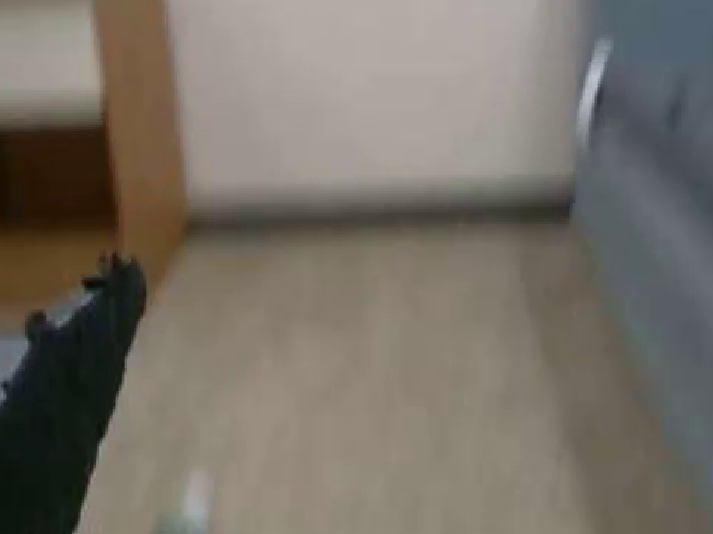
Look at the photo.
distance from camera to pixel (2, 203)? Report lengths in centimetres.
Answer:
154.1 cm
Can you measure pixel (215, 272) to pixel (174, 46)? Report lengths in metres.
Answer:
0.374 m
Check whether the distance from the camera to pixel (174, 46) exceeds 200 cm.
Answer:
nope
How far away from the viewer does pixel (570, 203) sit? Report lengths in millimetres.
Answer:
1493 mm
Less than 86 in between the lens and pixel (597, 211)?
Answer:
yep
